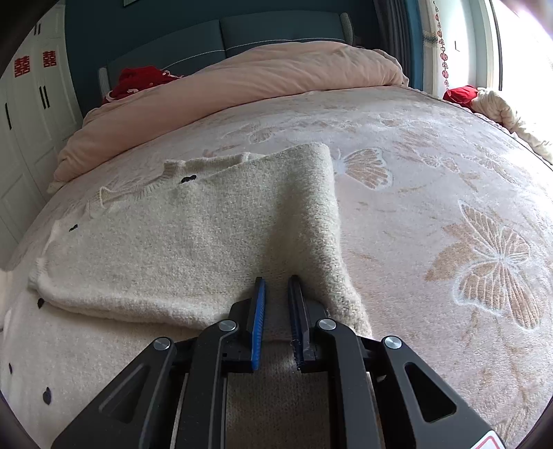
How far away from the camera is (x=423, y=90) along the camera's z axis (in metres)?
1.10

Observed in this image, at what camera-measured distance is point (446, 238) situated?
0.417 feet

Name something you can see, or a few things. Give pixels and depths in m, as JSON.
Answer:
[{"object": "red garment", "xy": [138, 78], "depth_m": 0.693}, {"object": "rolled pink duvet", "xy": [242, 86], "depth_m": 0.583}, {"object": "cream knitted sweater", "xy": [193, 241], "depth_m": 0.149}]

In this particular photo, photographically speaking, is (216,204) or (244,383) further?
(216,204)

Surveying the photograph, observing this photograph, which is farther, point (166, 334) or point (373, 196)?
point (373, 196)

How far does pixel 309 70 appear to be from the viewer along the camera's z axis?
65.3cm

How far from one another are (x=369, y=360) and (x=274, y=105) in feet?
2.06

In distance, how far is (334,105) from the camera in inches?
18.47

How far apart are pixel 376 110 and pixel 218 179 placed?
0.45m

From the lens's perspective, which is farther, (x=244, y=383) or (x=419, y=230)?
(x=419, y=230)

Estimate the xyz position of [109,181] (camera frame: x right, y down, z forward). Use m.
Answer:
(-0.368, -0.111, 0.350)

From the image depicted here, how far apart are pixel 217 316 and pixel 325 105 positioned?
55.9 centimetres

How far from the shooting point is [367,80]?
29.39 inches

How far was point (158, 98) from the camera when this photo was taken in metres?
0.50

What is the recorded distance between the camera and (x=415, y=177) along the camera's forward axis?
0.624 feet

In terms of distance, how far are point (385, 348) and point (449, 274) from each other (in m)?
0.09

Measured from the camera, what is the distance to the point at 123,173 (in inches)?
14.00

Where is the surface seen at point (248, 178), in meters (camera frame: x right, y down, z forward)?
(-0.025, -0.047, 0.183)
